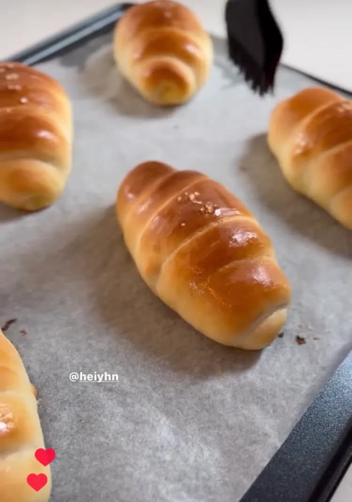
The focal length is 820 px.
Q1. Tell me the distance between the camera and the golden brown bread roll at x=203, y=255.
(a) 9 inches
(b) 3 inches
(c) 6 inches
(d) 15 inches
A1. d

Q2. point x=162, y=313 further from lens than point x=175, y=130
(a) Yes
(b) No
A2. b

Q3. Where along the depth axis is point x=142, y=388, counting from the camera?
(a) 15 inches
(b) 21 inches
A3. a

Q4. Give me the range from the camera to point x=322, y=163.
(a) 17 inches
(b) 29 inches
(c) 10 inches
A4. a

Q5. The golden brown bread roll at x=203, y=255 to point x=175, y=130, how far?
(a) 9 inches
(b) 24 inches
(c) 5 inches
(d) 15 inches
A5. c

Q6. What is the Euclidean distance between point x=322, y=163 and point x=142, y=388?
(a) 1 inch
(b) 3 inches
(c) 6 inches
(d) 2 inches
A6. c

